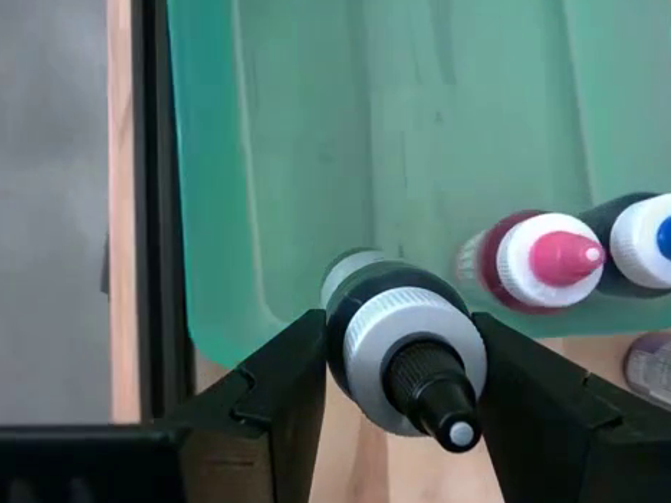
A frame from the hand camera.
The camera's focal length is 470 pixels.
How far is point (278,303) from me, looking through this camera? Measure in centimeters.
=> about 23.3 centimeters
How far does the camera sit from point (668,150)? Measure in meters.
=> about 0.213 meters
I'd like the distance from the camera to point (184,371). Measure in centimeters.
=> about 23.0 centimeters
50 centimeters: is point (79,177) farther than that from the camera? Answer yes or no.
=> yes
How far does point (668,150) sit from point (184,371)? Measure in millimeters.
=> about 258 millimeters
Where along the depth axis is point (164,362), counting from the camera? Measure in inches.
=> about 8.9 inches
